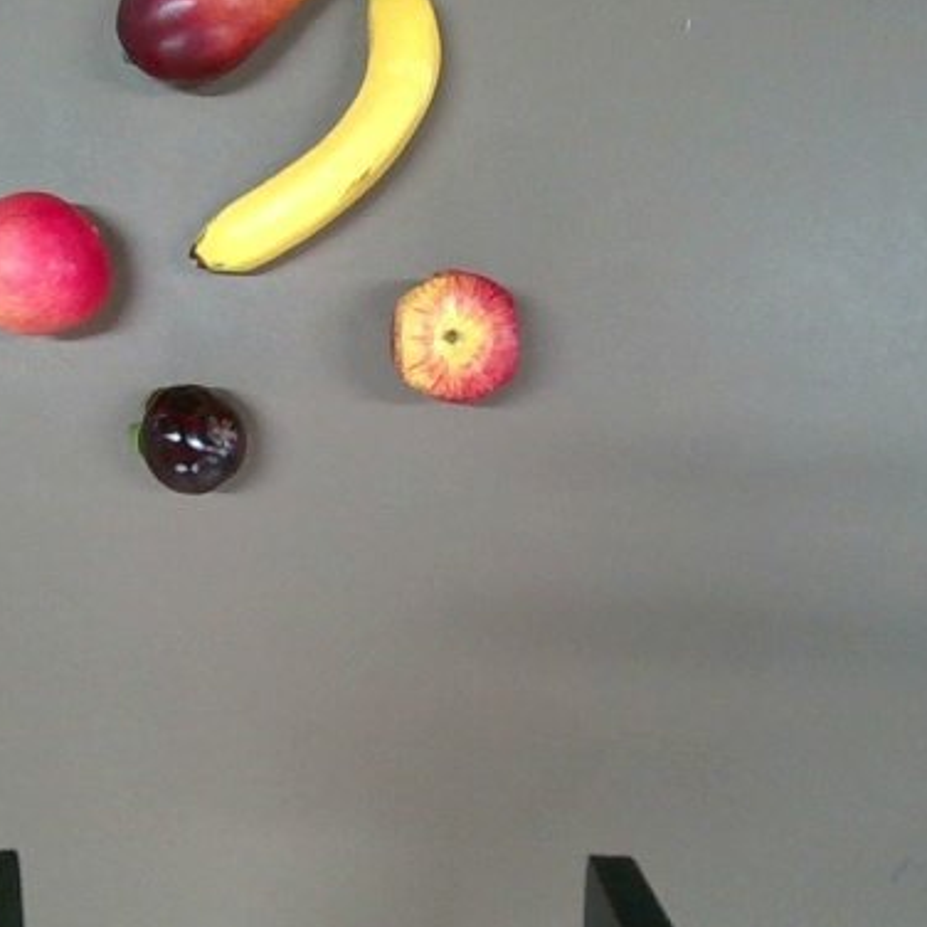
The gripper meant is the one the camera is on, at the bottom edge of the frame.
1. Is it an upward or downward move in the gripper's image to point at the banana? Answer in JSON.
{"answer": "up"}
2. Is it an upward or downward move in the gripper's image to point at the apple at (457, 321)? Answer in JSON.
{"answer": "up"}
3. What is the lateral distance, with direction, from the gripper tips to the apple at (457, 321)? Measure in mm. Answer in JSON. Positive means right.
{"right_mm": 58}
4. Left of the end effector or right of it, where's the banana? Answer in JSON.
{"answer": "left"}
